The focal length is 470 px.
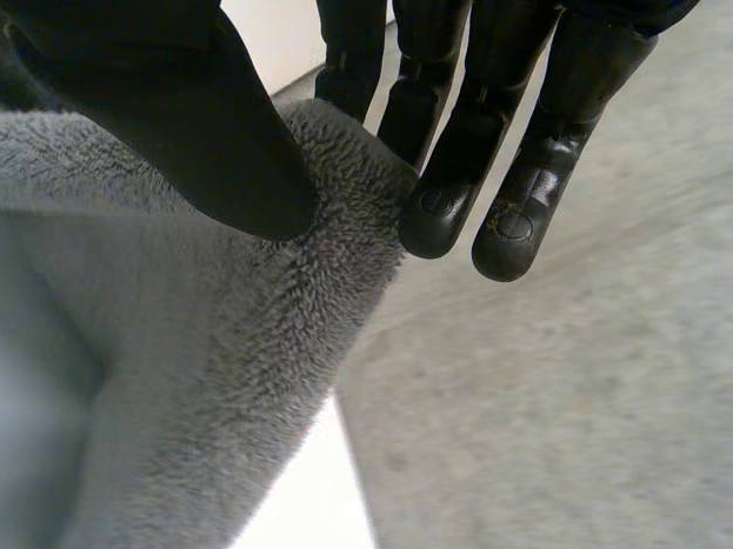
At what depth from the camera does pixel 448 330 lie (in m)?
0.733

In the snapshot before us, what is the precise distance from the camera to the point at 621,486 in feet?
1.948

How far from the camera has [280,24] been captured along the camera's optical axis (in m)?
0.854

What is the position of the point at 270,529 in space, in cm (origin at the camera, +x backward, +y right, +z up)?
(-49.1, -10.2, -27.1)

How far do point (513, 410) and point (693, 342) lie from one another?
9.76 inches

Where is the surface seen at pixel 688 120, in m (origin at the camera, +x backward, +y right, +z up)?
(-0.669, 0.469, 0.224)

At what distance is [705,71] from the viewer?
26.61 inches

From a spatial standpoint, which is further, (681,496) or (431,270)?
(431,270)

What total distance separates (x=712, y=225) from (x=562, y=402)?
0.314 m

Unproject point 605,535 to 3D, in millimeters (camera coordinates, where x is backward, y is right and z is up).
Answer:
(-588, 302, -331)

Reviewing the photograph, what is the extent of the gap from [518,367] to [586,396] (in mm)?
96

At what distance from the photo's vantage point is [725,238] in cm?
61.6

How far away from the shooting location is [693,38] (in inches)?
27.33

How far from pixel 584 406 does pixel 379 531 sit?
353 mm

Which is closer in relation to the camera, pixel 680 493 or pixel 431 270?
pixel 680 493

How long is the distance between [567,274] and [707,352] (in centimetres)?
19.5

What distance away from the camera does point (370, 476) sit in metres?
0.725

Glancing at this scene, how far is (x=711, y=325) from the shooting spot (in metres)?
0.598

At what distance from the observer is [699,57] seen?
0.685m

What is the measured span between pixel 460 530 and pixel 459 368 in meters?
0.226
